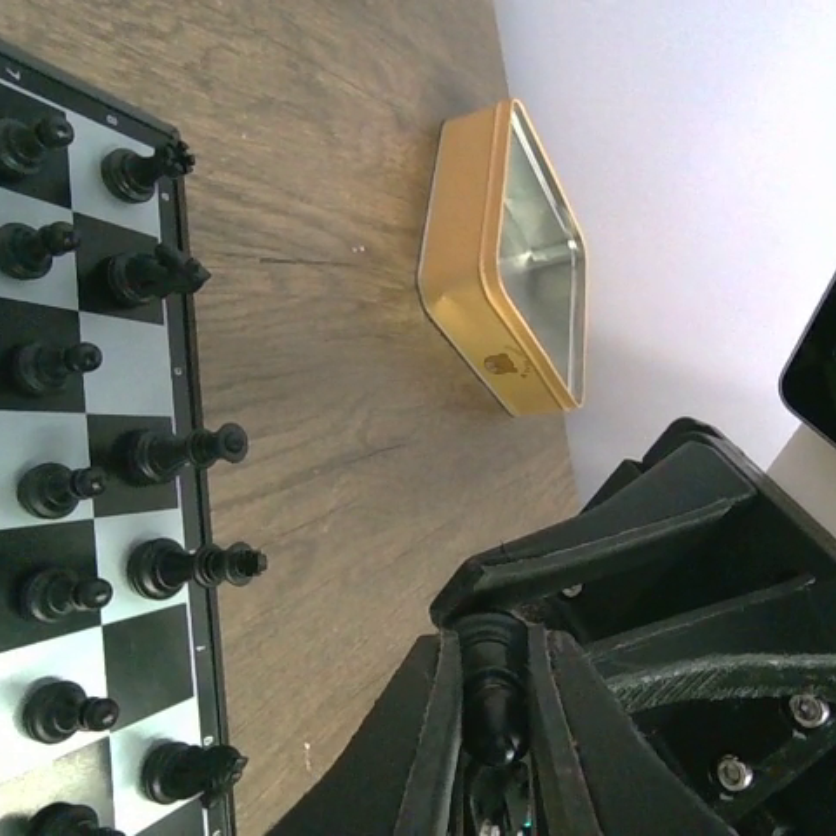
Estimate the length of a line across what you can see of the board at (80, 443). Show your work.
True span ≈ 21.7 cm
Edge pixels: (80, 84), (80, 803)
Span in the image = 803 - 84 = 719 px
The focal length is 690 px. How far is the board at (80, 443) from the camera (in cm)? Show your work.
Distance = focal length * true span / span in the image = 690 * 21.7 / 719 = 20.8 cm
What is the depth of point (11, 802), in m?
0.172
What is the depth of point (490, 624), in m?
0.096
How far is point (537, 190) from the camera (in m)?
0.594
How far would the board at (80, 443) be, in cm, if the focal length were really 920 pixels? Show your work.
Distance = focal length * true span / span in the image = 920 * 21.7 / 719 = 27.8 cm
